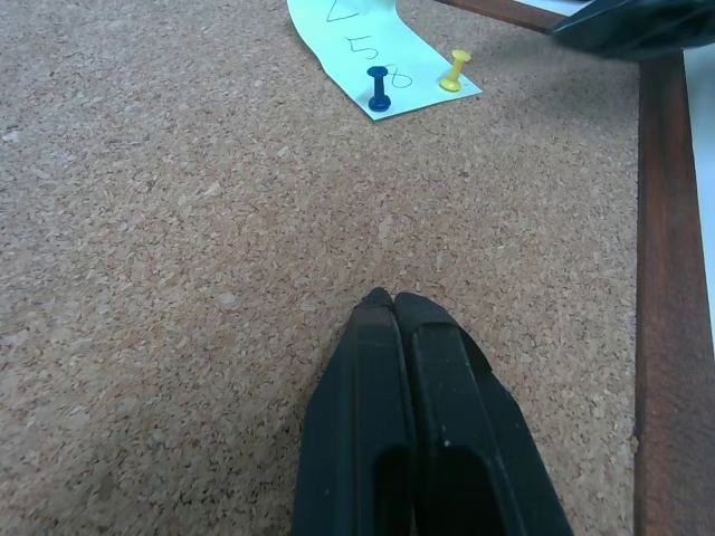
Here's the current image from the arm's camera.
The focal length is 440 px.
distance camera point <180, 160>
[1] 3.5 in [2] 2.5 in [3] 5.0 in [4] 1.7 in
[3]
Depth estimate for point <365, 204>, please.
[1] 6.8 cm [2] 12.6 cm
[2]
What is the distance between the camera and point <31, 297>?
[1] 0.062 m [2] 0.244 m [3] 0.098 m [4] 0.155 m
[3]
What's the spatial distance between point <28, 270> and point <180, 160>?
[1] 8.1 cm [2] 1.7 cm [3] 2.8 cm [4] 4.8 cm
[4]
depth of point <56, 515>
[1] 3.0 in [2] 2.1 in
[1]
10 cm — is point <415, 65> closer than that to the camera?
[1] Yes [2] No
[2]
